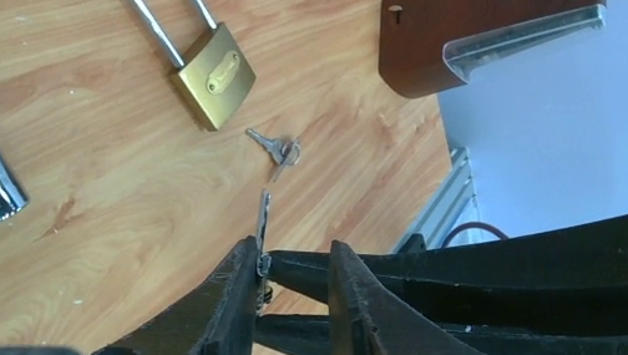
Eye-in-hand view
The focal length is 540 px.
Give the range difference of the spot at (515, 44) relative to the spot at (135, 54).
I'd say 0.209 m.
Give the range difference of the spot at (464, 143) relative to the spot at (244, 128).
I'd say 0.386 m.
Give the range difference of the spot at (575, 67) relative to the spot at (271, 223).
I'd say 0.255 m.
Tell me if the spot at (462, 184) is beyond 1.8 m from the camera. (Y/N)
N
Distance of the spot at (462, 184) relative to the spot at (515, 44)?
approx 0.271 m
how far away is the spot at (464, 143) from the spot at (271, 223)
About 0.446 m, straight-line.
What is the true 3D distance from the spot at (575, 67) to the spot at (244, 128)?
Somewhere around 0.464 m.
